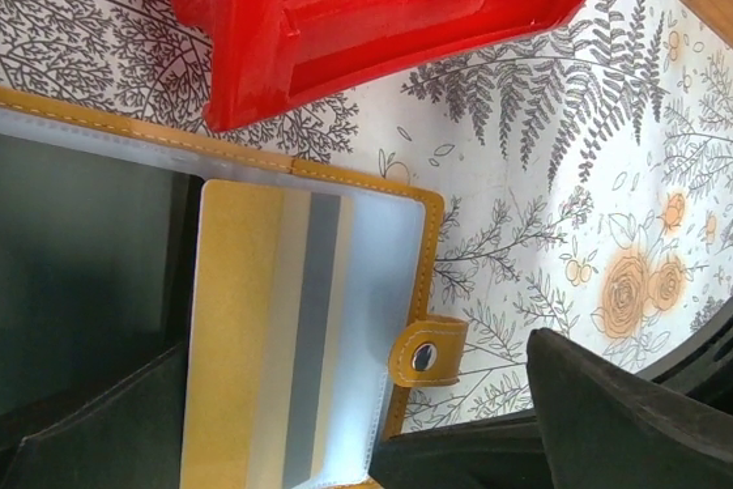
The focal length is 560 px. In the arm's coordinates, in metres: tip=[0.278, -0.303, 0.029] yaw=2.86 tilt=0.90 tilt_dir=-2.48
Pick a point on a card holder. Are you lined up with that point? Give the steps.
Card holder: at (319, 339)
Going straight down, the gripper lands at: (337, 326)
Gap right in the image: about -0.007 m
Gap up in the image: about -0.002 m
Image right, in the arm's axes = (cos(yaw), sin(yaw)) = (cos(2.86), sin(2.86)) = (-0.961, 0.278)
Image up, in the arm's axes = (-sin(yaw), cos(yaw)) = (-0.278, -0.961)
Move = gap right * image right + gap up * image up = -0.007 * (-0.961, 0.278) + (-0.002) * (-0.278, -0.961) = (0.007, 0.000) m
Target = tip + move = (0.278, -0.303) + (0.007, 0.000) = (0.285, -0.303) m
Length of the move = sqrt(0.007^2 + 0.000^2) = 0.007 m
Lined up (within 0.02 m)? 0.007 < 0.02, so yes
